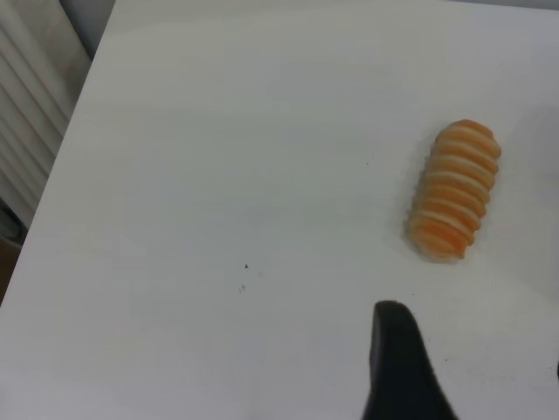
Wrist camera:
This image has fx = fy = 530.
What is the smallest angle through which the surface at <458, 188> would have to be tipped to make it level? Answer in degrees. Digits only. 1
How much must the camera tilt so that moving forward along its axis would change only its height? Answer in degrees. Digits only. 27
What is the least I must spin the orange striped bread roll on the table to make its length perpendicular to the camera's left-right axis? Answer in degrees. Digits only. 26
